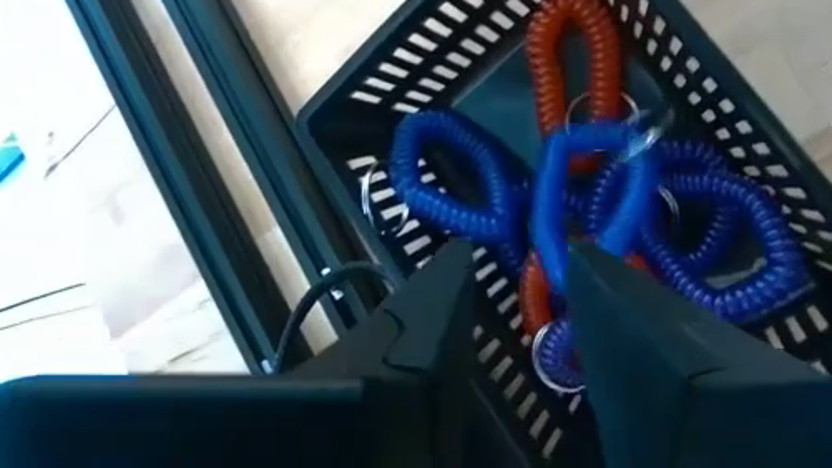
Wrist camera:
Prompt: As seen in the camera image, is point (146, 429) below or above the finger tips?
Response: Point (146, 429) appears below the finger tips in the camera image.

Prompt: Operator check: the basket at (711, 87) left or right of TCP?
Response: It's right for the basket at (711, 87).

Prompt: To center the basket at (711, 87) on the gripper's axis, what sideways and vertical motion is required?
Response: The gripper should go 2.1 in right and 1.1 in up.

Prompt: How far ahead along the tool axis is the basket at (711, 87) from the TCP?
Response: I'd say 1.7 in.

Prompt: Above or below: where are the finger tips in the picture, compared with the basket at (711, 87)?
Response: The finger tips appear below the basket at (711, 87) in the picture.

